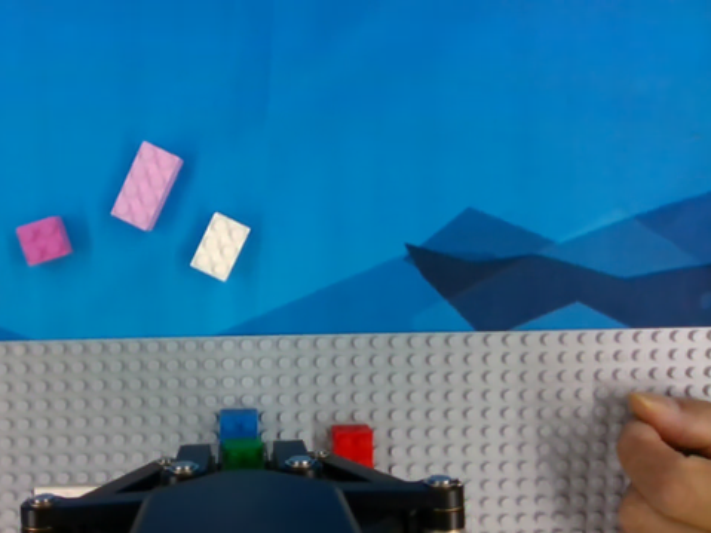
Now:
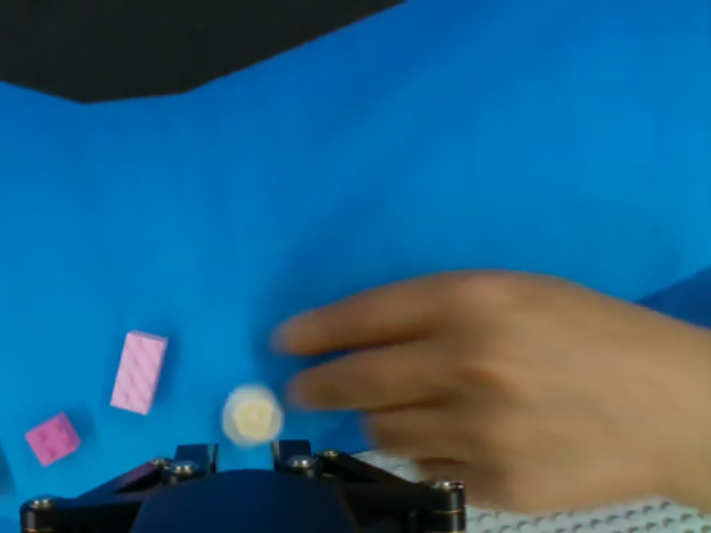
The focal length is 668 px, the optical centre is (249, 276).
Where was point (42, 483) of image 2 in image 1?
[23, 286]
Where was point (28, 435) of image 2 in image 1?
[20, 230]
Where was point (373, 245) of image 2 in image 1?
[409, 98]
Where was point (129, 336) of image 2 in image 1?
[145, 145]
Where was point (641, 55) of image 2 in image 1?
out of view
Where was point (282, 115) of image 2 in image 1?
out of view
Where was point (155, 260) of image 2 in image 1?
[182, 73]
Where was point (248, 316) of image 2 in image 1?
[268, 151]
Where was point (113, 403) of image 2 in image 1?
[114, 212]
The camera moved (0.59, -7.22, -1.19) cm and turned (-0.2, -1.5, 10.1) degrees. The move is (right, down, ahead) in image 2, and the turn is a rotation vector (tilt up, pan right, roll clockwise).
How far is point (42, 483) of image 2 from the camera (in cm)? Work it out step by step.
In image 1: (23, 286)
Lens distortion: small
With the camera's turn undone = (23, 286) rotated by (0.2, 1.5, -10.1) degrees = (47, 321)
Shift in y = 321 − 483 = -162 px
Pixels from centre = 321 − 276 = 45 px
Depth = (focal length × move down − pixels from centre × move ahead) / shift = (668 × (-7.22) − 45 × (-1.19)) / (-162) = (-4822.96 − (-53.55)) / (-162) = -4769.41 / (-162) = 29.4 cm
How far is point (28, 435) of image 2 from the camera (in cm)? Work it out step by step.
In image 1: (20, 230)
Lens distortion: small
With the camera's turn undone = (20, 230) rotated by (0.2, 1.5, -10.1) degrees = (35, 267)
Shift in y = 267 − 435 = -168 px
Pixels from centre = 267 − 276 = -9 px
Depth = (focal length × move down − pixels from centre × move ahead) / shift = (668 × (-7.22) − (-9) × (-1.19)) / (-168) = (-4822.96 − 10.71) / (-168) = -4833.67 / (-168) = 28.8 cm
